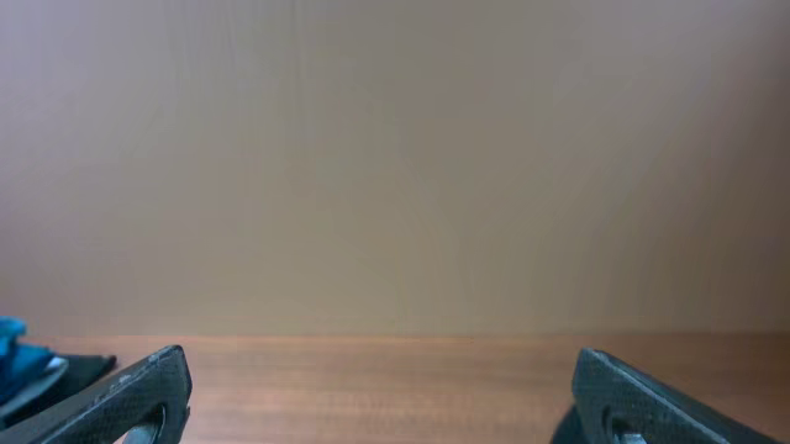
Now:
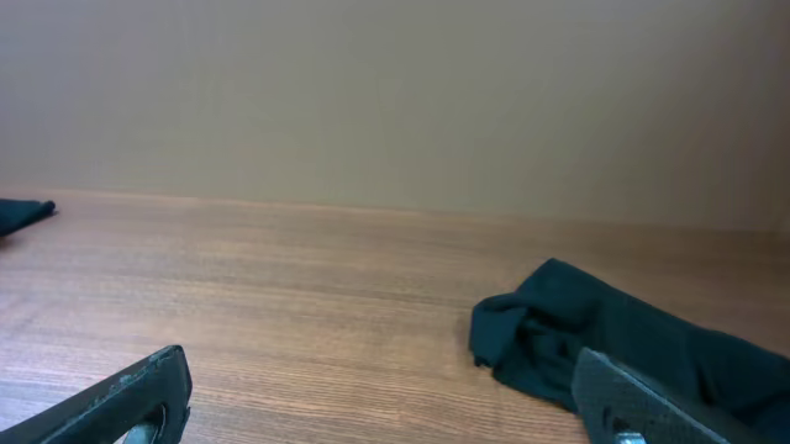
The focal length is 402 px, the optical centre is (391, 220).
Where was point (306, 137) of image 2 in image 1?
[338, 277]
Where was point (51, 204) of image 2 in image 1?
[113, 357]
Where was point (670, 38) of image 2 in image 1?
[665, 165]
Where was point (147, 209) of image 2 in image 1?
[197, 354]
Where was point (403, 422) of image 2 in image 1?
out of view
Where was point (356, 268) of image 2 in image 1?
[394, 414]
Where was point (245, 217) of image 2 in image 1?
[286, 357]
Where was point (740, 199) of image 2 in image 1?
[775, 300]
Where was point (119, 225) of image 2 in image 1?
hidden
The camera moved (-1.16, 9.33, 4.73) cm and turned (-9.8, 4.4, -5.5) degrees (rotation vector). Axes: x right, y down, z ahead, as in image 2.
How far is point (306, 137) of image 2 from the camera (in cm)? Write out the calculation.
In image 1: (338, 277)
Lens distortion: small
Without the rotation = (338, 277) rotated by (9.8, -4.4, 5.5) degrees = (305, 201)
Shift in y = 201 − 137 = 64 px
Pixels from centre = 201 − 220 = -19 px
Depth = (focal length × move down − pixels from centre × move ahead) ÷ shift = (402 × 9.33 − (-19) × 4.73) ÷ 64 = (3750.66 − (-89.87)) ÷ 64 = 3840.53 ÷ 64 = 60.0 cm
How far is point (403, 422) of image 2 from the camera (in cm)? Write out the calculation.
In image 1: out of view, so can't triangulate
Depth by eye ≈ 29.2 cm
